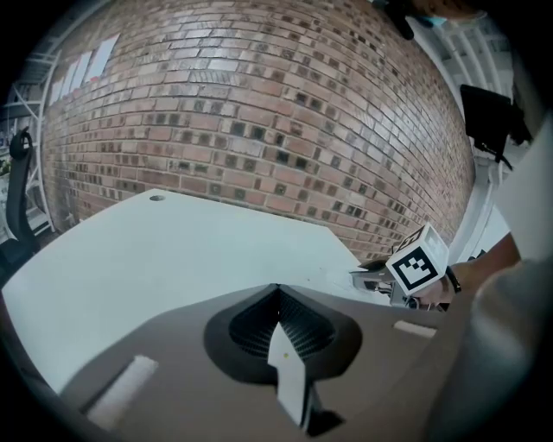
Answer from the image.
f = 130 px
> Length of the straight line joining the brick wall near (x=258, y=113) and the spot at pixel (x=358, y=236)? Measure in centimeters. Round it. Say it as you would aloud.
Seventy-seven centimetres
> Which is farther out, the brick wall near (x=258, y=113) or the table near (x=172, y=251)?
The brick wall
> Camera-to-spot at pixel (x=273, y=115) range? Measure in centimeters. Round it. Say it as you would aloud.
Thirty-nine centimetres
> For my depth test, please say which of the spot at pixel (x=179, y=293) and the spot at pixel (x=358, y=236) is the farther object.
The spot at pixel (x=358, y=236)
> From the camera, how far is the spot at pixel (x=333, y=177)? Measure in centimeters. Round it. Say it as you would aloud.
Fifty-two centimetres
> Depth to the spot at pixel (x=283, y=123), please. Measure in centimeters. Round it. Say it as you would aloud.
Forty-one centimetres
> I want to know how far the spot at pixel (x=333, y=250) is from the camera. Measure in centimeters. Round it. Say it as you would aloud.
Forty centimetres
